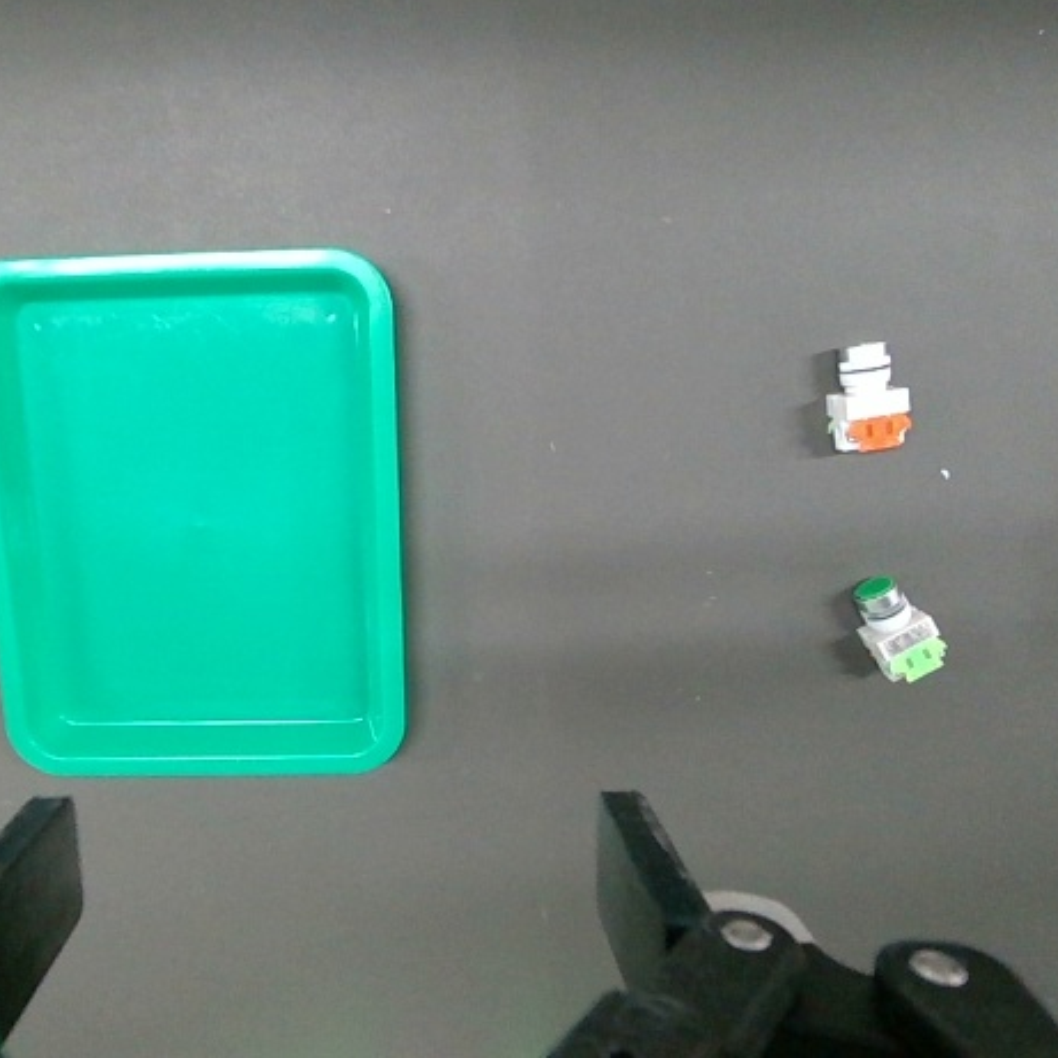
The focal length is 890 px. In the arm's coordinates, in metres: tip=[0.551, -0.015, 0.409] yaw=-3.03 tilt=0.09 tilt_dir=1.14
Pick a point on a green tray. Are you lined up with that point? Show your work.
Green tray: at (384, 508)
Going straight down, the gripper lands at: (412, 506)
Error right in the image ~ -0.017 m
Error up in the image ~ 0.004 m
Image right, in the arm's axes = (cos(yaw), sin(yaw)) = (cos(-3.03), sin(-3.03)) = (-0.994, -0.111)
Image up, in the arm's axes = (-sin(yaw), cos(yaw)) = (0.111, -0.994)
Move = error right * image right + error up * image up = -0.017 * (-0.994, -0.111) + 0.004 * (0.111, -0.994) = (0.017, -0.002) m
Goal = tip + move = (0.551, -0.015) + (0.017, -0.002) = (0.568, -0.017) m
Distance to move = sqrt(0.017**2 + (-0.002)**2) = 0.017 m
Lined up (within 0.02 m)? 0.017 < 0.02, so yes
